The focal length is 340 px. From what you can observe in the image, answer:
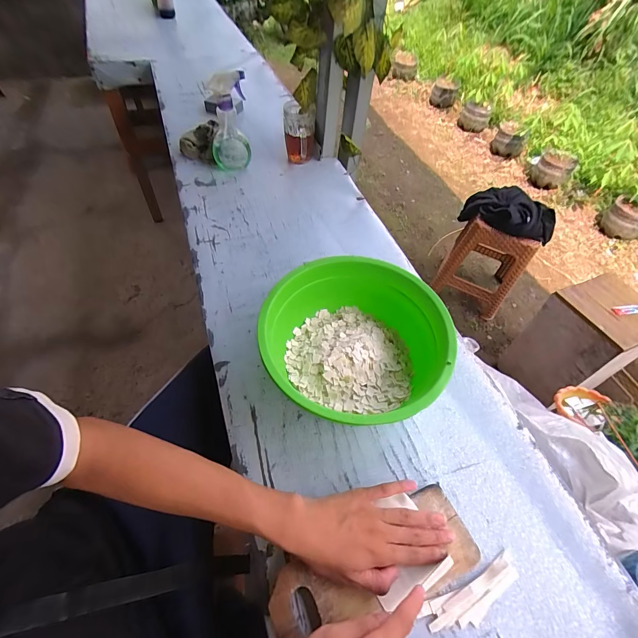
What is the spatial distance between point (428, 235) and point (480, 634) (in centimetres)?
227.4

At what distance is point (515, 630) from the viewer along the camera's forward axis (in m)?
0.368

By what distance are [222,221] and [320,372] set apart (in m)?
0.431

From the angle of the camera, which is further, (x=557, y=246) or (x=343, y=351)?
(x=557, y=246)

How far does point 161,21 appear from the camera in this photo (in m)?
1.522

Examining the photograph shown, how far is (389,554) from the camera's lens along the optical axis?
1.220 feet

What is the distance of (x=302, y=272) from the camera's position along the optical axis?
0.528 meters

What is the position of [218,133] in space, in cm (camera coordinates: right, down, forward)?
(-24.5, -45.3, 83.6)

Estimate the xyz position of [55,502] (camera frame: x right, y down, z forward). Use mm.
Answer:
(-342, 238, 445)

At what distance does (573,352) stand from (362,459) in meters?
1.186

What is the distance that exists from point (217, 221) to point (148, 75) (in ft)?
3.140

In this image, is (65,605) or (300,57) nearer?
(65,605)

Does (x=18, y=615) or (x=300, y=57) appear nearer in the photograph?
(x=18, y=615)

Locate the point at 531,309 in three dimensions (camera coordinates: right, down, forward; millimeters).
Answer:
(1116, -53, 1803)

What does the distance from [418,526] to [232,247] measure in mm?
580

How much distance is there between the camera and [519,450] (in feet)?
1.569

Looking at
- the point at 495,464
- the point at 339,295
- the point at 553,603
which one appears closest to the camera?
the point at 553,603

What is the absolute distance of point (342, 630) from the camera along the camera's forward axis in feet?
0.978

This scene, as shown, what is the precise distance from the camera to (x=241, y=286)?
0.629 metres

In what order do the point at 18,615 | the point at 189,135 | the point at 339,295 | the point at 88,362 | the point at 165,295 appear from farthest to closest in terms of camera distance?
the point at 165,295 → the point at 88,362 → the point at 189,135 → the point at 339,295 → the point at 18,615

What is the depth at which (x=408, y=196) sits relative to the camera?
2581 mm

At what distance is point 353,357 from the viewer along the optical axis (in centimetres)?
50.5

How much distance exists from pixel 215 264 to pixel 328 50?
23.56 inches
